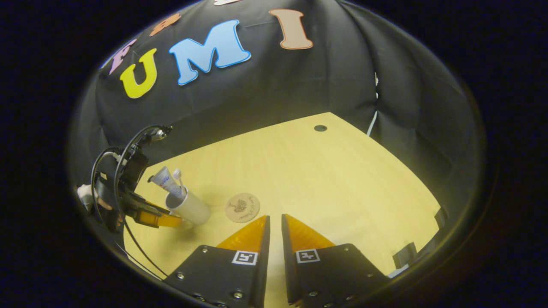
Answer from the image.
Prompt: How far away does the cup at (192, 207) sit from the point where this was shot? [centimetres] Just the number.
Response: 25.4

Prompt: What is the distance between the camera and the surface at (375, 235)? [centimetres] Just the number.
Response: 17.6

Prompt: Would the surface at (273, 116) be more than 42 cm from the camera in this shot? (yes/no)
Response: Yes.

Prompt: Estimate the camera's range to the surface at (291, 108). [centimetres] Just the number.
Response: 59.5

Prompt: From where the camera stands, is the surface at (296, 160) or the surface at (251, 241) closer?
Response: surface at (251, 241)

